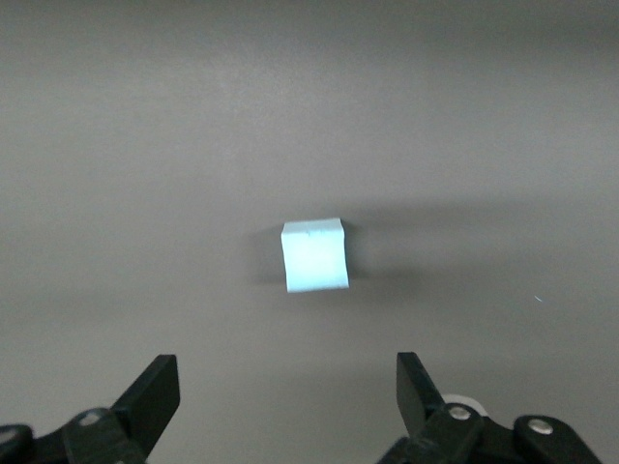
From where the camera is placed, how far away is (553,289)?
427 millimetres

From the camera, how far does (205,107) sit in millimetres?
386

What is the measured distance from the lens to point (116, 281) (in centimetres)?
43.1

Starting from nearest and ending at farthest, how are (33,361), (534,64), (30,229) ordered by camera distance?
1. (534,64)
2. (30,229)
3. (33,361)

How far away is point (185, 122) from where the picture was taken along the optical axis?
15.33 inches

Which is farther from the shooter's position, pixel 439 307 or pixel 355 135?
pixel 439 307

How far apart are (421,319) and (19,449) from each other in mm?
400

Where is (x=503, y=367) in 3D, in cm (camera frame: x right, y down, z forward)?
(23.1, 16.0, 45.1)

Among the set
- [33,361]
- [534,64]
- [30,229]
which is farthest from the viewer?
[33,361]

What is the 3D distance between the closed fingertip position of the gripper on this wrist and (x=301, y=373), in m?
0.31

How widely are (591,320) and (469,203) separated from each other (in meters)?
0.21

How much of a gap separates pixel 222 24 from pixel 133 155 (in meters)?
0.16

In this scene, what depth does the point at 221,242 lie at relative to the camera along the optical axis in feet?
1.38

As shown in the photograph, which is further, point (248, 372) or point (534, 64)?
point (248, 372)

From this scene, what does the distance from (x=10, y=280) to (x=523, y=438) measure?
0.53 m

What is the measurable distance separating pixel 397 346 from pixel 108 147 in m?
0.39

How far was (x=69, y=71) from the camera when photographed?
379 millimetres

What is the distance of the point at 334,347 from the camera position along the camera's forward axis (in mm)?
448

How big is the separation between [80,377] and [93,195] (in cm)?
23.1

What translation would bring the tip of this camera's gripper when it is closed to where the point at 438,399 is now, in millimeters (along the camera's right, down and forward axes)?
(50, -11, -49)

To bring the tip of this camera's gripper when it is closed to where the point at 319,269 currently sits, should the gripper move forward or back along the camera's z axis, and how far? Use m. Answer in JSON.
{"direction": "forward", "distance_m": 0.199}

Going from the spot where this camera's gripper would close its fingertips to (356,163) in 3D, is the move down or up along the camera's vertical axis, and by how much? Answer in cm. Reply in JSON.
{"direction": "up", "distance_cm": 13.9}

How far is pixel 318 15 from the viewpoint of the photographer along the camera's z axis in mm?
365

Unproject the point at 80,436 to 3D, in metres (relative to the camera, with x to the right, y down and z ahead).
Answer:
(-0.061, 0.052, 0.097)

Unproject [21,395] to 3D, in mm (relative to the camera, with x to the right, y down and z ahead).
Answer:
(-366, 201, 468)

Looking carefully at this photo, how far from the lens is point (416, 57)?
14.64 inches

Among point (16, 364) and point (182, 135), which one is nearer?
point (182, 135)
